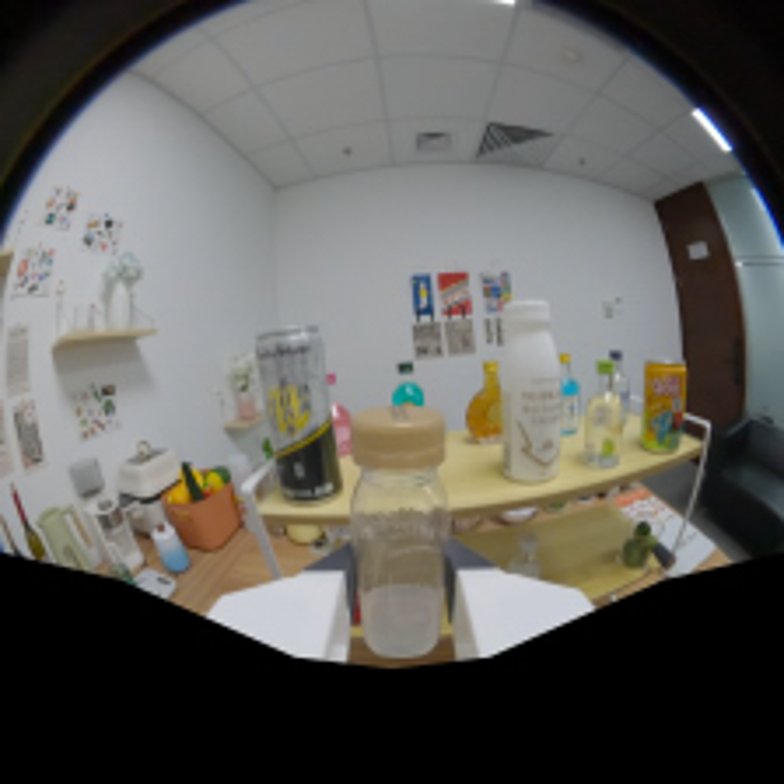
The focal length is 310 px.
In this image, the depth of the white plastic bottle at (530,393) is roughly twenty-two centimetres.
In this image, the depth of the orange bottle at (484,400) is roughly thirty-three centimetres.
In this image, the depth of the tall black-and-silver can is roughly twenty-two centimetres.
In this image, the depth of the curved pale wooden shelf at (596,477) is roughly twenty-one centimetres.
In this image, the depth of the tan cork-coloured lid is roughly nine centimetres.
